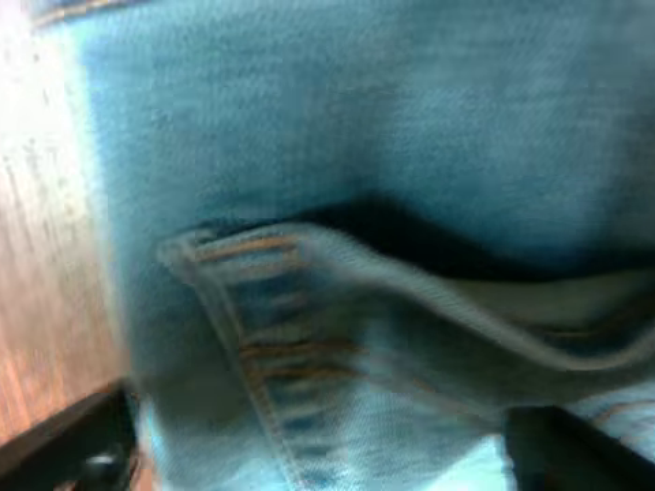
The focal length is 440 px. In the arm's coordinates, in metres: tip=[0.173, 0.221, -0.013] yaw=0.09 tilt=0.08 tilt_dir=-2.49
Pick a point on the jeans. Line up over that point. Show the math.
Jeans: pixel (395, 165)
Where the gripper would land: (323, 403)
Error right in the picture ≈ 0.011 m
Error up in the picture ≈ 0.052 m
Picture right, in the arm's axes = (cos(yaw), sin(yaw)) = (cos(0.09), sin(0.09)) = (0.996, 0.090)
Picture up, in the arm's axes = (-sin(yaw), cos(yaw)) = (-0.090, 0.996)
Move = error right * picture right + error up * picture up = 0.011 * (0.996, 0.090) + 0.052 * (-0.090, 0.996) = (0.006, 0.053) m
Target = tip + move = (0.173, 0.221) + (0.006, 0.053) = (0.179, 0.274) m
Length of the move = sqrt(0.006^2 + 0.053^2) = 0.053 m
Lined up already (within 0.02 m)? 0.053 >= 0.02, so no
